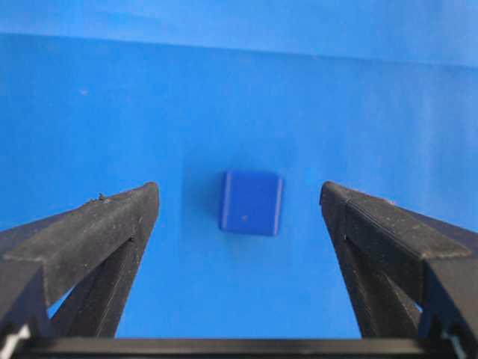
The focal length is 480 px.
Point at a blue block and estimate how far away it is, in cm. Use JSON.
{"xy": [252, 203], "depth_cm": 30.9}
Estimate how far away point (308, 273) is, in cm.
34.9
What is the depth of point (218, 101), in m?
0.344
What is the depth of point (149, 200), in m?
0.155
